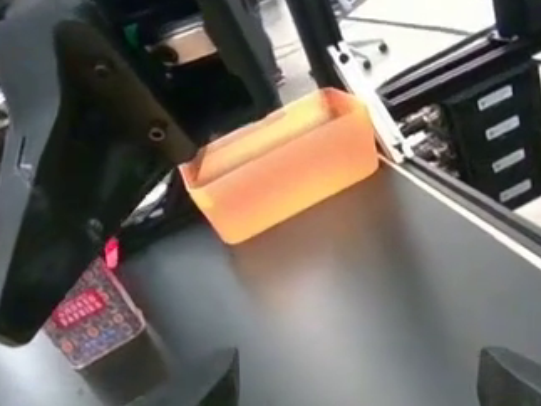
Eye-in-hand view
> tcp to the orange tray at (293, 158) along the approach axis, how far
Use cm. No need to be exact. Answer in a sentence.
Measured along the approach axis, the fingertips are short of the orange tray at (293, 158) by 41 cm.
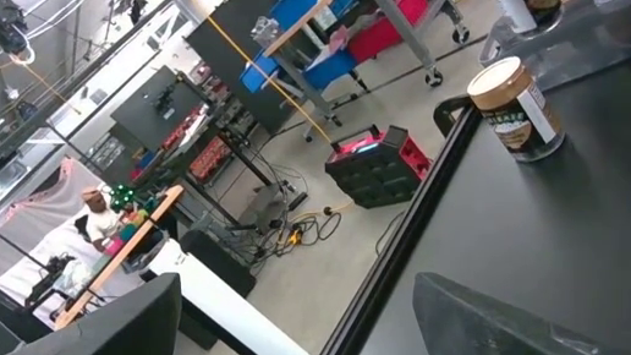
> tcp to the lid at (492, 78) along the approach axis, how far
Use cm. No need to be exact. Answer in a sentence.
Measured along the approach axis, the fingertips are short of the lid at (492, 78) by 36 cm.
